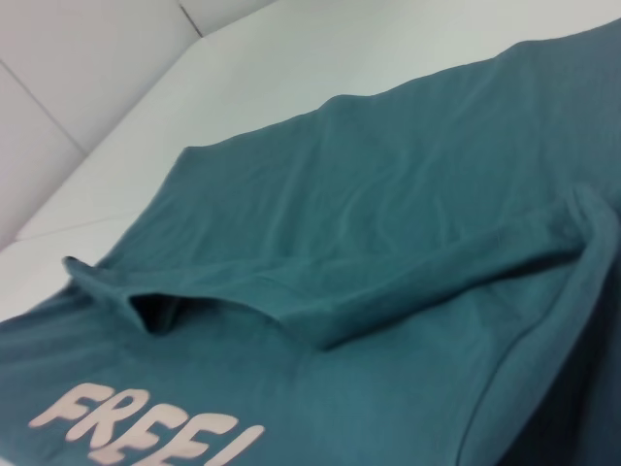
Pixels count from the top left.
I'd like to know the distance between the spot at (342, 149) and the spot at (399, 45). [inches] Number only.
7.3
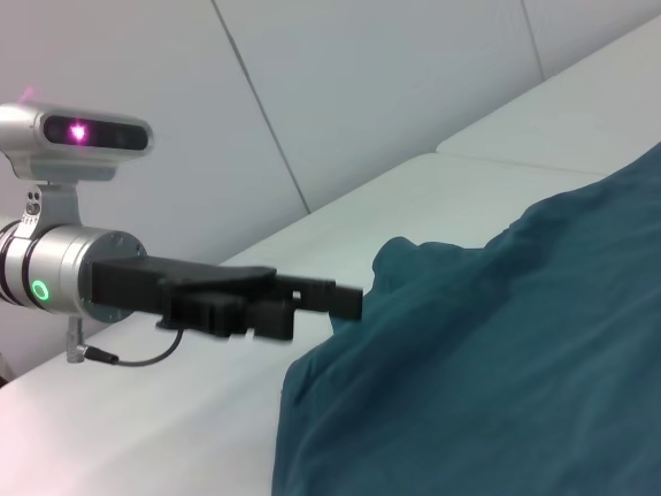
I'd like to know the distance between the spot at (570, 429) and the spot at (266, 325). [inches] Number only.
6.7
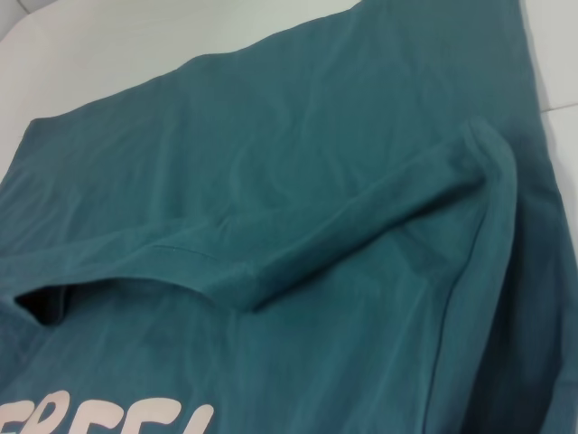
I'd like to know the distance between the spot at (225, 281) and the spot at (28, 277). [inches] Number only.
7.7
